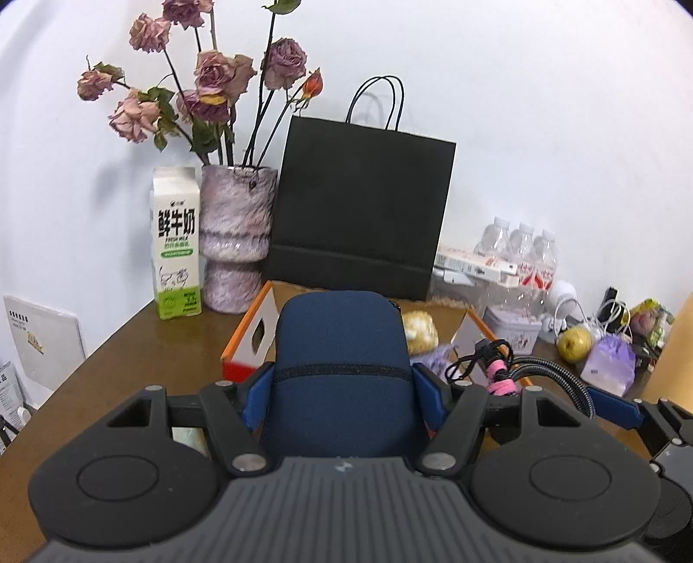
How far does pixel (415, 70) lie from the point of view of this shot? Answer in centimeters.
48.0
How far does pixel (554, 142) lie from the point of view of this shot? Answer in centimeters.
51.7
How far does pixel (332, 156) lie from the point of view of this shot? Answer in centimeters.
43.9
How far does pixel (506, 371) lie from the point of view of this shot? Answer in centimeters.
17.9
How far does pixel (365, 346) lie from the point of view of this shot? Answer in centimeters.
13.3
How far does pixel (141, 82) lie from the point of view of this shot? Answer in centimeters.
46.1
